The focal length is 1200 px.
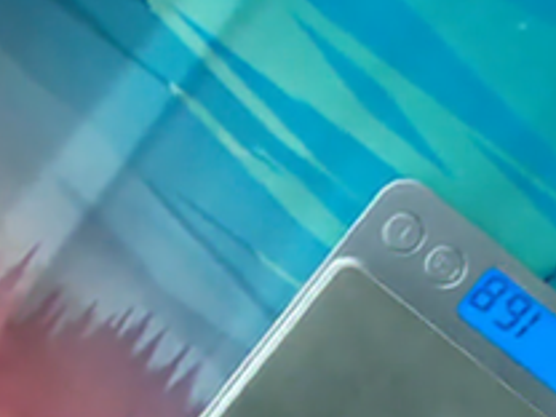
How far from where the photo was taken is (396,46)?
0.286m

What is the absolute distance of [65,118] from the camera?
0.940ft

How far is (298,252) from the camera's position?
0.936ft

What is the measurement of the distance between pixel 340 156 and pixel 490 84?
40mm

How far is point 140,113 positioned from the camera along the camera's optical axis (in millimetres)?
286

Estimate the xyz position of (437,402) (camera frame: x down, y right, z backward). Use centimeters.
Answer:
(4.4, 3.6, -27.2)

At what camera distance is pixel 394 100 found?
11.24 inches

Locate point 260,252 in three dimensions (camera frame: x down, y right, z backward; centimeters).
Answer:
(1.0, -0.4, -28.5)

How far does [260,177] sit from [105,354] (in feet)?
0.181

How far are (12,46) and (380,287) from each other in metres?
0.103

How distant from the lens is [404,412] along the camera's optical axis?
272mm

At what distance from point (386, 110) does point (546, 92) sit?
0.127 feet

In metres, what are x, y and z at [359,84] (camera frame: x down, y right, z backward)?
(-0.030, 0.019, -0.286)

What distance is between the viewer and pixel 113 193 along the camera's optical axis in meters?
0.286

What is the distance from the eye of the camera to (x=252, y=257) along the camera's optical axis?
0.936 feet

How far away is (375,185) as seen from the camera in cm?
28.5

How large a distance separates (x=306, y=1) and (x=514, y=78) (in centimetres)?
5.3

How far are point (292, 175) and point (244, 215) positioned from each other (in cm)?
1.5
